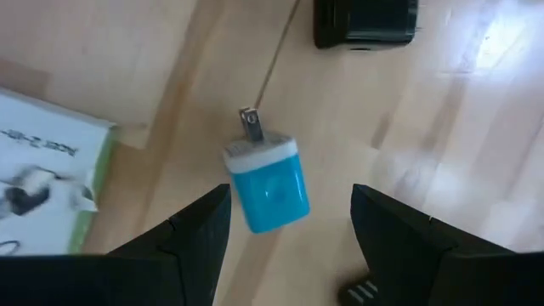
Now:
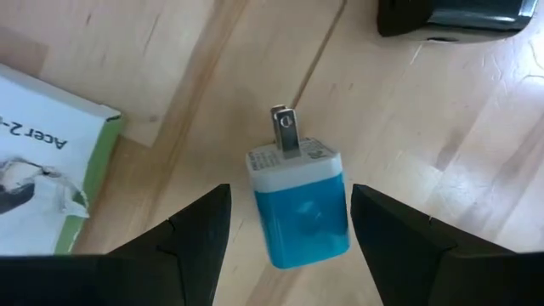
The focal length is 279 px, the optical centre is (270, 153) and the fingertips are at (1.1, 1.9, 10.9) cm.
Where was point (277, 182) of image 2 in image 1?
[248, 165]
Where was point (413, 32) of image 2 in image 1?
[338, 45]
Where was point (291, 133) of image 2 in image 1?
[256, 128]
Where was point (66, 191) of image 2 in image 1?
[77, 191]
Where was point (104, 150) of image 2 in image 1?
[106, 155]
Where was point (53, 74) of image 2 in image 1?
[60, 97]
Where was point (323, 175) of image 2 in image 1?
[283, 156]
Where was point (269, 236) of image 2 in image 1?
[245, 208]
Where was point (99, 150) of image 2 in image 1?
[103, 154]
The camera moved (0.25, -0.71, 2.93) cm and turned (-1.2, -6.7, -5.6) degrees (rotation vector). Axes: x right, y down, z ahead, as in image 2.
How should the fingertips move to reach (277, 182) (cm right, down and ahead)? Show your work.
Same point in image 1: (248, 165)
Lens distortion: small
Without the rotation = (248, 165) rotated by (1.2, 6.7, 5.6) degrees = (280, 159)
Shift in y = 159 - 182 = -23 px
Pixels from centre = 159 - 153 = 6 px
Depth = (focal length * move down - pixels from centre * move ahead) / shift = (279 * (-0.71) - 6 * 2.93) / (-23) = (-198.09 - 17.58) / (-23) = -215.67 / (-23) = 9.4 cm
Right of the camera = (x - centre x) * depth / focal length = (277 - 270) * 9.4 / 279 = 0.2 cm
Down from the camera = (y - centre y) * depth / focal length = (182 - 153) * 9.4 / 279 = 1.0 cm
Offset = (right, down, depth) - fingertips = (0.2, 1.0, 9.4) - (1.1, 1.9, 10.9) = (-0.9, -0.9, -1.5) cm
Would closing now pinch that exact spot? maybe
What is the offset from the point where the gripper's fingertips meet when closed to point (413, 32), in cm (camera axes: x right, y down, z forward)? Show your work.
Same point in image 1: (338, 45)
Lens distortion: small
Without the rotation = (338, 45) rotated by (1.2, 6.7, 5.6) degrees = (386, 43)
Shift in x = 386 - 413 = -27 px
Pixels from centre = 386 - 270 = 116 px
Depth = (focal length * move right - pixels from centre * move ahead) / shift = (279 * 0.25 - 116 * 2.93) / (-27) = (69.75 - 339.88) / (-27) = -270.13 / (-27) = 10.0 cm
Right of the camera = (x - centre x) * depth / focal length = (413 - 270) * 10.0 / 279 = 5.1 cm
Down from the camera = (y - centre y) * depth / focal length = (32 - 153) * 10.0 / 279 = -4.3 cm
Offset = (right, down, depth) - fingertips = (5.1, -4.3, 10.0) - (1.1, 1.9, 10.9) = (4.0, -6.2, -0.9) cm
Would closing now pinch that exact spot? no
